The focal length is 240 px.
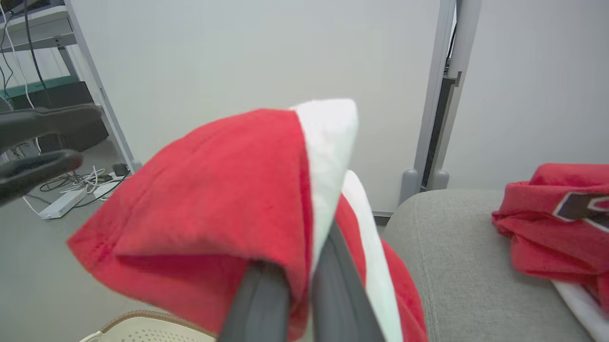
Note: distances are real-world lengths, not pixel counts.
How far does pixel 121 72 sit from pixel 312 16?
0.608 meters

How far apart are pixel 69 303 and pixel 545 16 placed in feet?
4.548

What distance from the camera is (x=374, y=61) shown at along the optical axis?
55.3 cm

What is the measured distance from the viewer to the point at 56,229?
928 mm

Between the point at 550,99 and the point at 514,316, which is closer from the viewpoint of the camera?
the point at 514,316

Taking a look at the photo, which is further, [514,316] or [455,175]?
[455,175]

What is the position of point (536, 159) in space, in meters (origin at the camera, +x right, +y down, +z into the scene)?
(0.617, -0.028, 0.584)

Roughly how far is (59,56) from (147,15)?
1878 millimetres

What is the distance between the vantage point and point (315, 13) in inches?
20.72

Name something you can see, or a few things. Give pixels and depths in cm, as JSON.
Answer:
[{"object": "power strip", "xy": [61, 204], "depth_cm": 103.9}]

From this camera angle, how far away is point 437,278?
10.48 inches

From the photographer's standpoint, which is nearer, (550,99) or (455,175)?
(550,99)

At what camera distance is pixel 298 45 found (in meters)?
0.568

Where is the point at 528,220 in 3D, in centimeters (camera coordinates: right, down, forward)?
(23.0, 5.1, 22.6)

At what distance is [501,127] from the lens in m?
0.567

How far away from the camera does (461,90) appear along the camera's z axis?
0.547m

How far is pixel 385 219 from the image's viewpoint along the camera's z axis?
818 mm

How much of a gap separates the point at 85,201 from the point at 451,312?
4.891 ft
